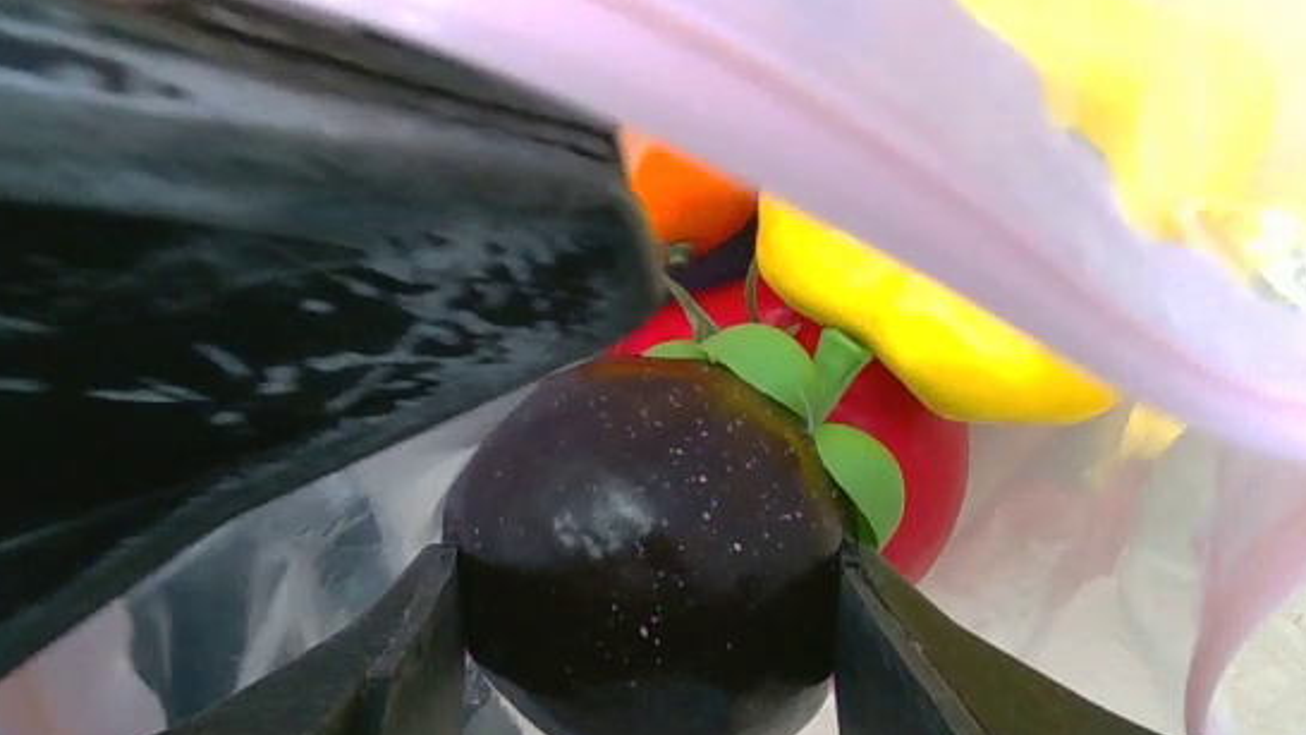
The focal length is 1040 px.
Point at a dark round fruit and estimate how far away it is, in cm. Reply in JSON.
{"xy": [647, 563], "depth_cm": 12.4}
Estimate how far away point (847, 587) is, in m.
0.125
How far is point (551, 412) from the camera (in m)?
0.138
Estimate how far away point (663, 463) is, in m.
0.129
